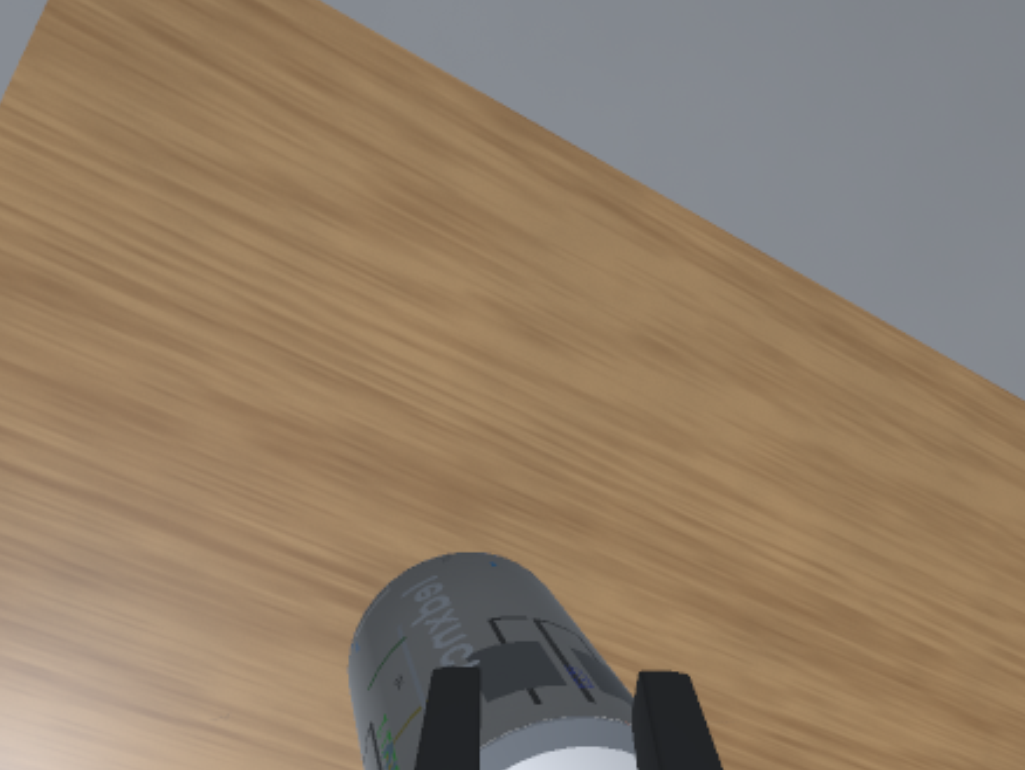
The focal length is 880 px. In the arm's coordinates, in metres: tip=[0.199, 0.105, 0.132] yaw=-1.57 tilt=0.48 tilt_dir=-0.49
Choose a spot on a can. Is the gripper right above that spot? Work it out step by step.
Can: at (532, 736)
Spot straight below the gripper: (382, 413)
Gap right in the image ≈ 0.019 m
Gap up in the image ≈ -0.048 m
Image right, in the arm's axes = (cos(yaw), sin(yaw)) = (cos(-1.57), sin(-1.57)) = (0.001, -1.000)
Image up, in the arm's axes = (-sin(yaw), cos(yaw)) = (1.000, 0.001)
Move = gap right * image right + gap up * image up = 0.019 * (0.001, -1.000) + (-0.048) * (1.000, 0.001) = (-0.048, -0.019) m
Goal = tip + move = (0.199, 0.105) + (-0.048, -0.019) = (0.151, 0.086) m
Length of the move = sqrt((-0.048)^2 + (-0.019)^2) = 0.052 m
Lined up (within 0.02 m)? 0.052 >= 0.02, so no
